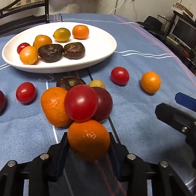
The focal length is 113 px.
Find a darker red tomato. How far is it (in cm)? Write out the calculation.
Location: (104, 104)
Endpoints: (102, 88), (102, 121)
Span in pixels = 121 - 88 = 33 px
Actual span ≈ 3.7 cm
Depth = focal length · actual span / span in pixels = 113 · 3.7 / 33 = 12.7 cm
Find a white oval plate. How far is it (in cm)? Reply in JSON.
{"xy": [104, 48], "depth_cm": 22.7}
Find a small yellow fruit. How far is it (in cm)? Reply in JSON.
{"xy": [97, 83], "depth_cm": 14.8}
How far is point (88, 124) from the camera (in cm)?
9.7
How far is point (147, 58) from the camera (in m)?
0.247
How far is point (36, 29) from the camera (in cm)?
24.5
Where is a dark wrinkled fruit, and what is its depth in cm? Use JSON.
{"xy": [71, 82], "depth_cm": 15.0}
